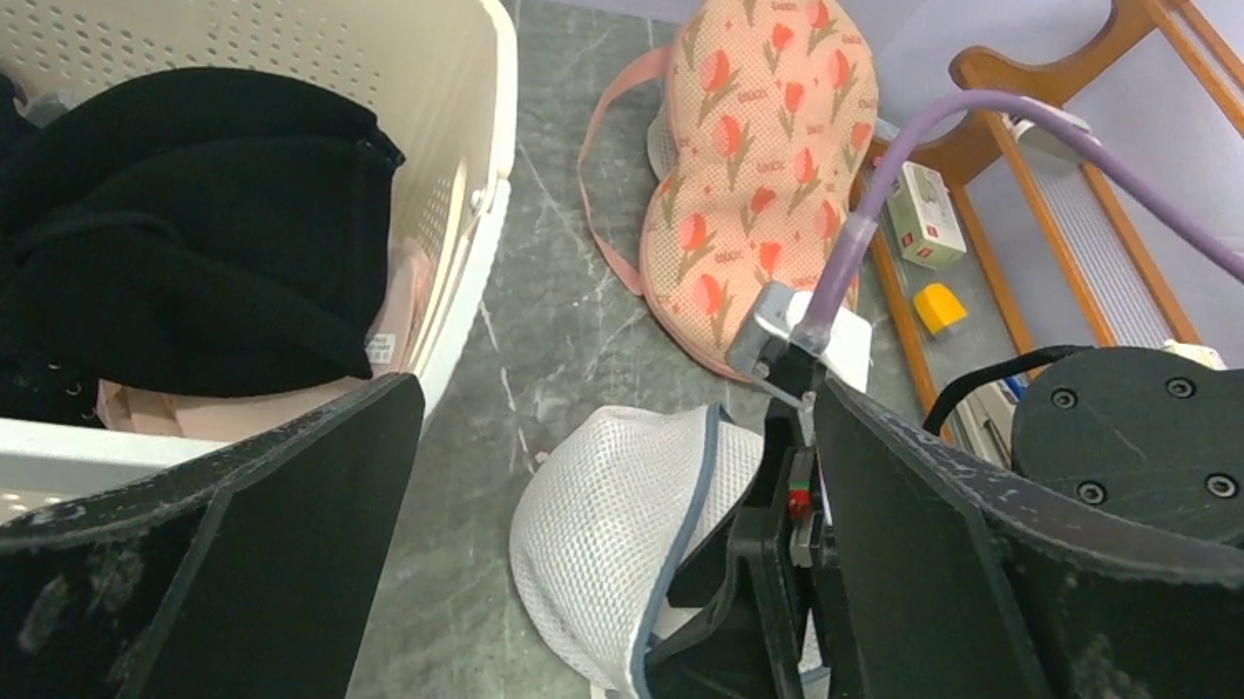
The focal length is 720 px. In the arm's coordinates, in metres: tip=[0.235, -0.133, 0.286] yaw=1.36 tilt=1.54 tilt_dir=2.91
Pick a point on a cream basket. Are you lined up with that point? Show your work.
Cream basket: pixel (195, 2)
Spot straight below the gripper: (381, 648)
Gap right in the image ~ -0.173 m
Gap up in the image ~ 0.257 m
Image right, in the arm's axes = (cos(yaw), sin(yaw)) = (cos(1.36), sin(1.36)) = (0.209, 0.978)
Image up, in the arm's axes = (-sin(yaw), cos(yaw)) = (-0.978, 0.209)
Move = gap right * image right + gap up * image up = -0.173 * (0.209, 0.978) + 0.257 * (-0.978, 0.209) = (-0.288, -0.115) m
Goal = tip + move = (0.235, -0.133) + (-0.288, -0.115) = (-0.053, -0.248) m
Distance to move = sqrt((-0.288)**2 + (-0.115)**2) = 0.310 m
Lined up (within 0.02 m)? 0.310 >= 0.02, so no
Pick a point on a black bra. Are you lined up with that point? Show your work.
Black bra: pixel (160, 234)
Spot straight below the gripper: (381, 648)
Gap right in the image ~ -0.131 m
Gap up in the image ~ 0.106 m
Image right, in the arm's axes = (cos(yaw), sin(yaw)) = (cos(1.36), sin(1.36)) = (0.209, 0.978)
Image up, in the arm's axes = (-sin(yaw), cos(yaw)) = (-0.978, 0.209)
Move = gap right * image right + gap up * image up = -0.131 * (0.209, 0.978) + 0.106 * (-0.978, 0.209) = (-0.131, -0.106) m
Goal = tip + move = (0.235, -0.133) + (-0.131, -0.106) = (0.104, -0.239) m
Distance to move = sqrt((-0.131)**2 + (-0.106)**2) = 0.169 m
Lined up (within 0.02 m)? 0.169 >= 0.02, so no
